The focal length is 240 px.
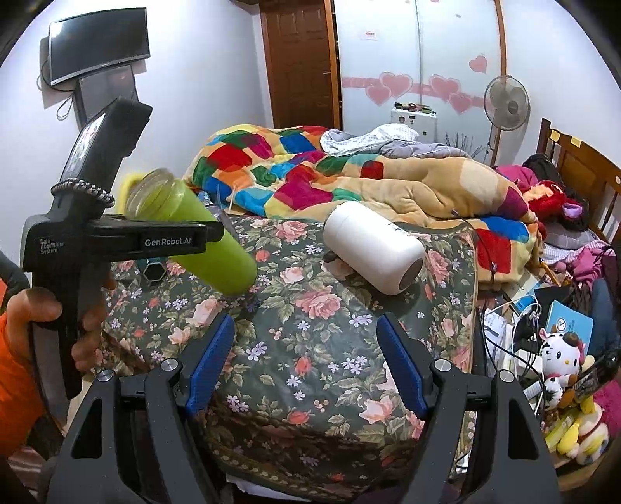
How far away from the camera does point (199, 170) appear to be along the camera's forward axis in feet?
2.76

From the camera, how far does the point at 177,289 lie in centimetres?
36.2

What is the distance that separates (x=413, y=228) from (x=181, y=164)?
66.72 inches

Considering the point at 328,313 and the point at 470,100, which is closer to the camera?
the point at 328,313

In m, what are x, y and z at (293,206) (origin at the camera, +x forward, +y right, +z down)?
(0.646, -0.026, -0.138)

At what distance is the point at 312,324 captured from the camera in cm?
29.5

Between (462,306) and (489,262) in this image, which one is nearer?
(462,306)

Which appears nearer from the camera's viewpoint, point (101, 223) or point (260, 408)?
point (101, 223)

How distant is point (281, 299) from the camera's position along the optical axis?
328 millimetres

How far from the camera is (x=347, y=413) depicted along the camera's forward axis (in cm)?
20.9

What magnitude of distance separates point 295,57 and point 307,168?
7.490 ft

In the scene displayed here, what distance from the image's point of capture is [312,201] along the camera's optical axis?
2.206 feet

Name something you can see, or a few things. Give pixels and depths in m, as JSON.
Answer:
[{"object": "green cup", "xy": [223, 263], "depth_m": 0.233}, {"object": "floral tabletop", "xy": [311, 349], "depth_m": 0.270}, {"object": "white flask", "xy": [373, 250], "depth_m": 0.280}]

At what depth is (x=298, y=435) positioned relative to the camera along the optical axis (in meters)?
0.21

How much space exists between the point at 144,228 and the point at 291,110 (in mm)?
2927

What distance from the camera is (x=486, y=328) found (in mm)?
381

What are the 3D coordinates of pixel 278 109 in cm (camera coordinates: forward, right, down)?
(251.6, -30.2, -178.3)

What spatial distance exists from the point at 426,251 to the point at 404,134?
764 mm
